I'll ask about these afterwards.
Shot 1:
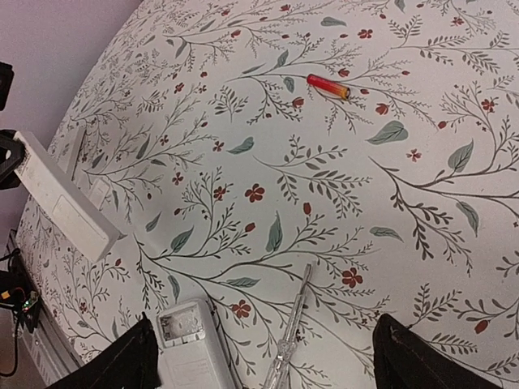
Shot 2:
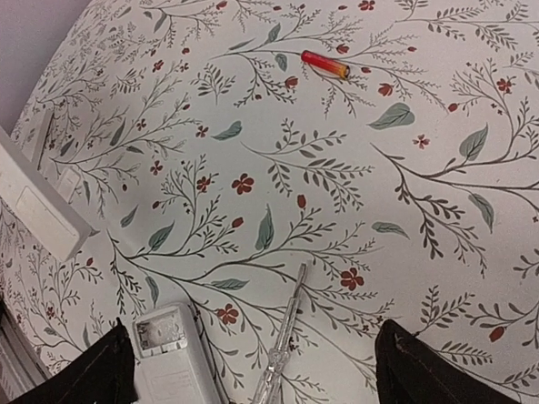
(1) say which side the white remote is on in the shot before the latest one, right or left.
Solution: Left.
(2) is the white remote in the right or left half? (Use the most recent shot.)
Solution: Left.
